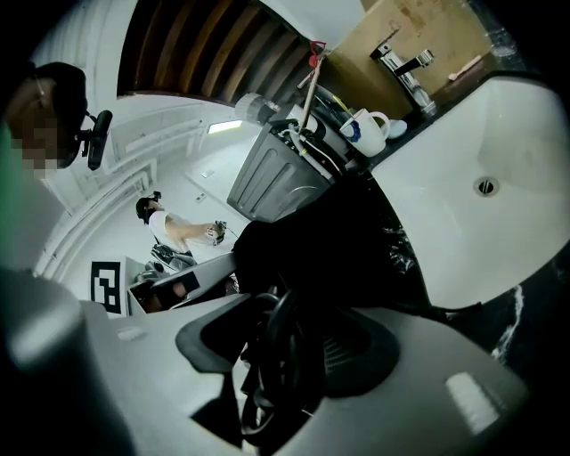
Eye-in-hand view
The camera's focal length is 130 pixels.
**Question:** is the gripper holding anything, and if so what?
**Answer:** nothing that i can see

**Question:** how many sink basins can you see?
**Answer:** just one

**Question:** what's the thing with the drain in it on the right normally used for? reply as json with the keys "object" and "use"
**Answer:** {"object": "sink", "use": "washing hands or other things with water"}

**Question:** depth from camera for point x=378, y=164
Tell me briefly.
**Answer:** The distance between the lens and point x=378, y=164 is 246mm.

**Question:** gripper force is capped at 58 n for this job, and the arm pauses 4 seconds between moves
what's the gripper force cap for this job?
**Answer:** the gripper force is capped at 58 n.

**Question:** I'd like to know which is nearer the camera: point x=334, y=131 or the mug near x=364, y=134. Answer in a sentence.
**Answer:** Of the two, point x=334, y=131 and the mug near x=364, y=134, the one nearest the camera is the mug near x=364, y=134.

**Question:** What's the depth to point x=232, y=150? Tell me briefly.
**Answer:** Point x=232, y=150 sits 3043mm from the camera.

